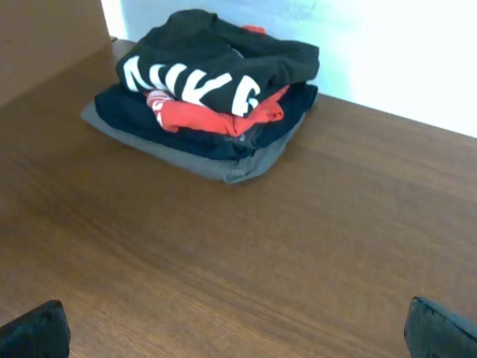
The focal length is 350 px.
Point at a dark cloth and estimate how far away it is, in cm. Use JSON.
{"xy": [198, 43], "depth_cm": 48.6}
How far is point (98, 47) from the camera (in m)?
0.708
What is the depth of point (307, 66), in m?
0.472
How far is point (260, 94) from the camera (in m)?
0.426
